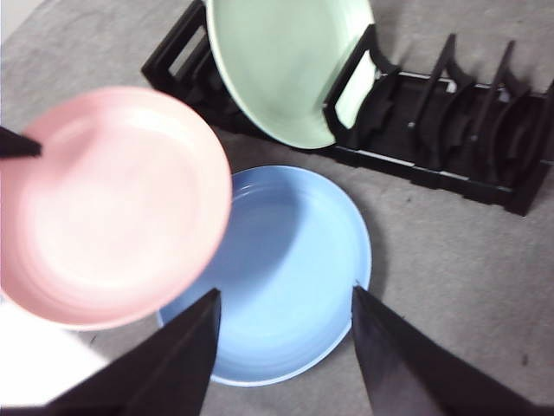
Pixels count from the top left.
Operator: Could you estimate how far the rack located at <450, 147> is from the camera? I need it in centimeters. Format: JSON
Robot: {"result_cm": 35.5}
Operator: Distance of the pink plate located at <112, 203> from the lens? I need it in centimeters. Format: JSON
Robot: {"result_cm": 32.2}
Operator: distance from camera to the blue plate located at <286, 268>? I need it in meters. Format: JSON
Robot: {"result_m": 0.356}
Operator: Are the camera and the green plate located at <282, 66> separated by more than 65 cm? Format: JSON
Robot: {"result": false}
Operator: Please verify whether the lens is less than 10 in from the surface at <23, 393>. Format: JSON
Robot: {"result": false}
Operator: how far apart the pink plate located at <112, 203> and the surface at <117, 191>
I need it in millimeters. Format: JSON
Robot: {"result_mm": 10}
